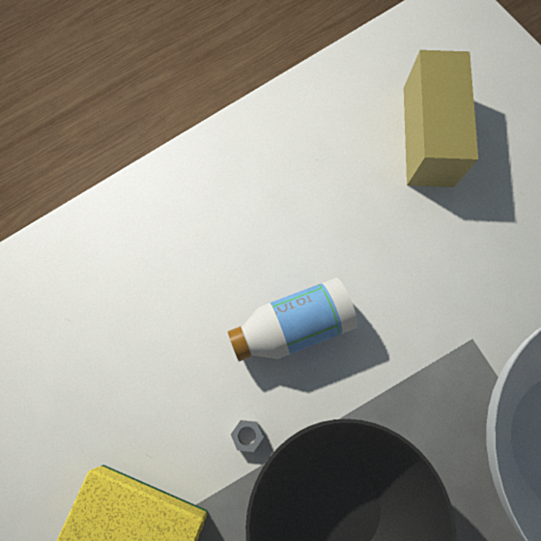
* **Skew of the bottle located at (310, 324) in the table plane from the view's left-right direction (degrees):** 21°
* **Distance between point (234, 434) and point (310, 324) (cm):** 12.1 centimetres
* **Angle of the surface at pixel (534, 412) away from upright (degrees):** 90°
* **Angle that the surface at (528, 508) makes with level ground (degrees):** 46°
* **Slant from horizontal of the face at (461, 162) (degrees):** 88°
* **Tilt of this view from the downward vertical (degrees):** 15°
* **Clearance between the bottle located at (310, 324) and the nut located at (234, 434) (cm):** 5.2 centimetres
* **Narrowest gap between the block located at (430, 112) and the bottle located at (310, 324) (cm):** 13.6 centimetres
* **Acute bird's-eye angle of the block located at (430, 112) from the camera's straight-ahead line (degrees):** 3°
